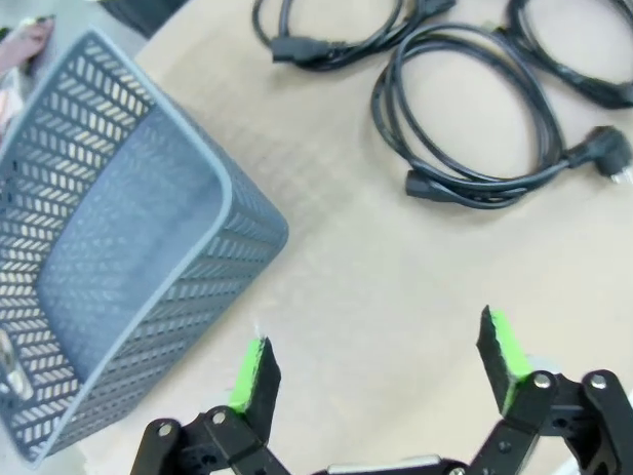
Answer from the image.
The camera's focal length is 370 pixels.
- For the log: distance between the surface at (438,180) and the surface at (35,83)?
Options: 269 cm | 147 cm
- 269 cm
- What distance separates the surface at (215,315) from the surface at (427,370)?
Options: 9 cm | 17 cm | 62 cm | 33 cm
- 17 cm
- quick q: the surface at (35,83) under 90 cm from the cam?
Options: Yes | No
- No
